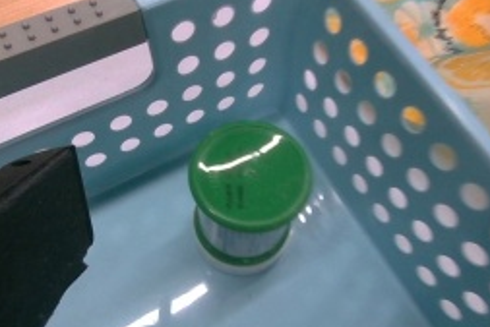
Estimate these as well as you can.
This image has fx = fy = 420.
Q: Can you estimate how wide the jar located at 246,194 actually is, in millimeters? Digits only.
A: 37
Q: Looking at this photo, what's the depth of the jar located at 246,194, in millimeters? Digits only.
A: 132
